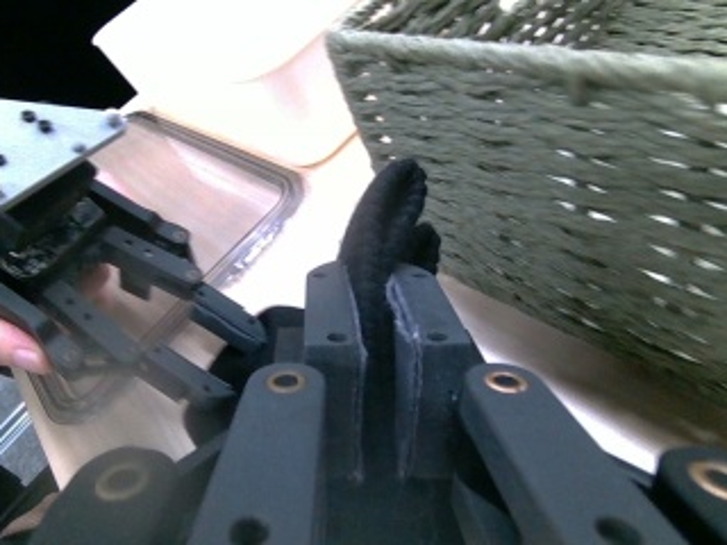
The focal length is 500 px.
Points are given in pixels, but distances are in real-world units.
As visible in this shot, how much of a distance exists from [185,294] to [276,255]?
0.218ft

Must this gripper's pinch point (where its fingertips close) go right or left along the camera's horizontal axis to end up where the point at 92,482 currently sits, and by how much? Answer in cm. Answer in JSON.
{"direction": "left", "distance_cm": 3.0}

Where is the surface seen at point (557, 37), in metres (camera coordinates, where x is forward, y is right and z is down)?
(0.260, 0.099, -0.120)

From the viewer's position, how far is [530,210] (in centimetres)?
16.0

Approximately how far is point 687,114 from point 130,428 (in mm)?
256

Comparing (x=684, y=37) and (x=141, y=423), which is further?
(x=684, y=37)

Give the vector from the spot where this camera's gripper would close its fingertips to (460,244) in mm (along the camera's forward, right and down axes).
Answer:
(93, 40, -18)

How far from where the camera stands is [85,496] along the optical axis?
51 mm

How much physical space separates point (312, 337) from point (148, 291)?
20.1cm

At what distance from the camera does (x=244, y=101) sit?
285mm

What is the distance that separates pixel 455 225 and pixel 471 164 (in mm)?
38

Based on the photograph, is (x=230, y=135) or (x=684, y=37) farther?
(x=230, y=135)

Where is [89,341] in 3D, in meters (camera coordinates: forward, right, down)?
(0.195, -0.114, 0.029)

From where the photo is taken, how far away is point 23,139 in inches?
6.58

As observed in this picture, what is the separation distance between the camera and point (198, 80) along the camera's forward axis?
0.307 metres

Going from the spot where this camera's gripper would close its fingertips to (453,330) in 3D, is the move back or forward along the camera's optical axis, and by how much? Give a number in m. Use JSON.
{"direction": "back", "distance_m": 0.034}

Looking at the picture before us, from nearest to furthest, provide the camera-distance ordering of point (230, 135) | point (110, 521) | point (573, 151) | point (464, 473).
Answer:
point (110, 521) → point (464, 473) → point (573, 151) → point (230, 135)

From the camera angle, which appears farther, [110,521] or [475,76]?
[475,76]

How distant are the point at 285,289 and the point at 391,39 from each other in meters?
0.151

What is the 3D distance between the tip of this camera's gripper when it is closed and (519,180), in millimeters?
72

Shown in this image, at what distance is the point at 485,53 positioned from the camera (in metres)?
0.128

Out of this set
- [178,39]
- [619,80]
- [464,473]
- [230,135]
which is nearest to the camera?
[464,473]

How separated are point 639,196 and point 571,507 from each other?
0.102m

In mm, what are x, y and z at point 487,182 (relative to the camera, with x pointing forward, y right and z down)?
(165, 40, -29)

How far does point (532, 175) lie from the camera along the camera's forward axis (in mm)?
150

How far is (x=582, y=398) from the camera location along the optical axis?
0.600 ft

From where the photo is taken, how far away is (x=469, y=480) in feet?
0.232
